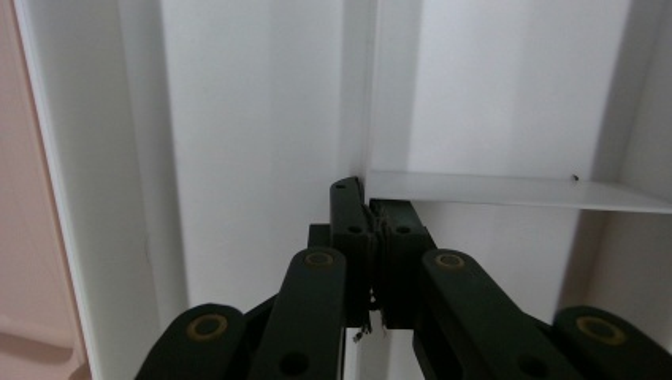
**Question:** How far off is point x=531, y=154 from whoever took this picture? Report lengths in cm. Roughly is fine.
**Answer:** Approx. 15cm.

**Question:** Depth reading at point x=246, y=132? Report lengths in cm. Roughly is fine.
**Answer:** Approx. 16cm.

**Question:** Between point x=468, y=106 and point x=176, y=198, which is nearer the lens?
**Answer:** Point x=468, y=106.

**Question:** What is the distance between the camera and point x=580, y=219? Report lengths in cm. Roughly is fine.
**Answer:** Approx. 16cm.

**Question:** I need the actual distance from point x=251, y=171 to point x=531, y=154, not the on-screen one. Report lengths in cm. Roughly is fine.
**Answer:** Approx. 13cm.

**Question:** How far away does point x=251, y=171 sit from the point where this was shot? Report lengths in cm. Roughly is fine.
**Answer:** Approx. 17cm.

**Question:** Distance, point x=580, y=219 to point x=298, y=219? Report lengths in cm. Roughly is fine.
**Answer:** Approx. 13cm.

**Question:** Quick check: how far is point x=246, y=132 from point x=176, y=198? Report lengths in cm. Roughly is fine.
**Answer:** Approx. 5cm.

